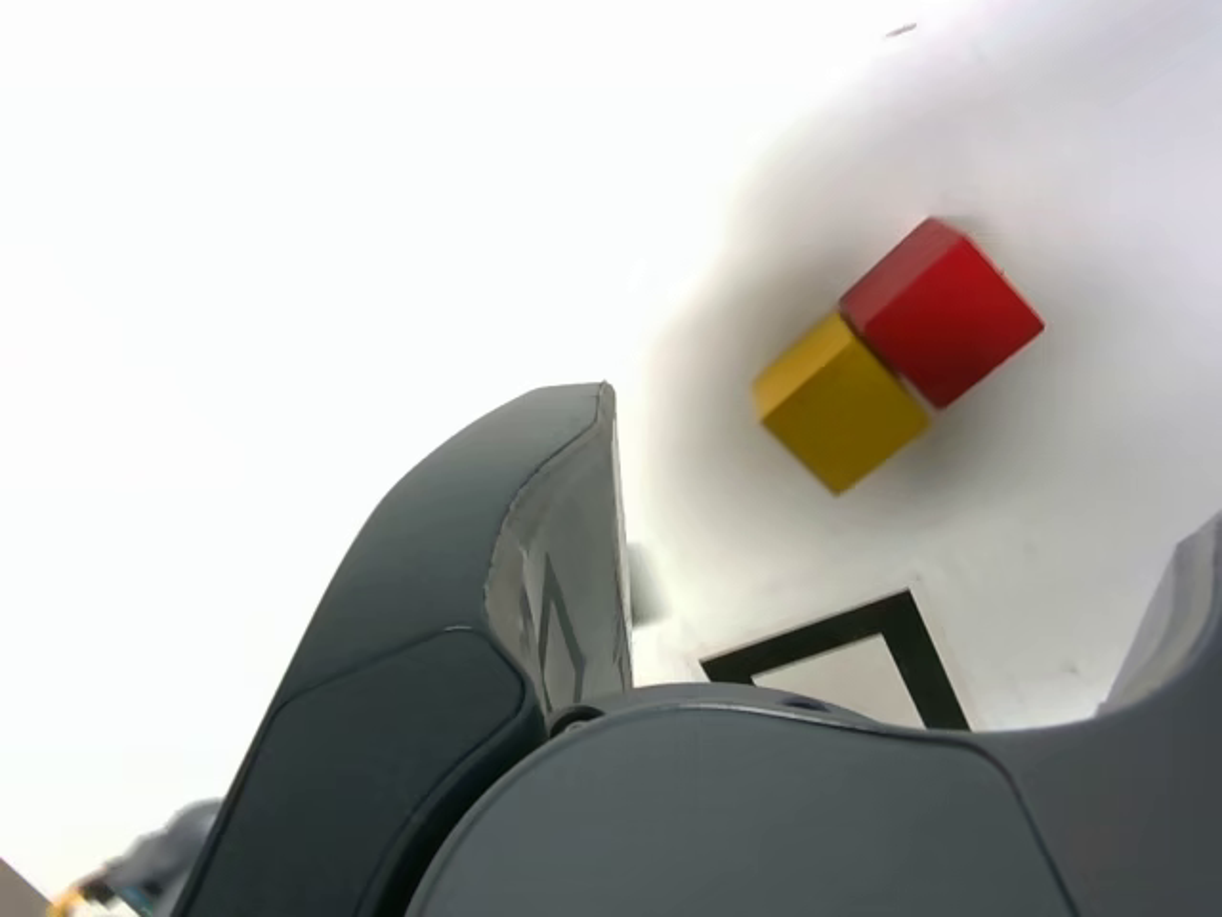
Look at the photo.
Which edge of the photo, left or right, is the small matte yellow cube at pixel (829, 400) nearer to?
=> right
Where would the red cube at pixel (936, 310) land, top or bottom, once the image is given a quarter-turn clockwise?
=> bottom
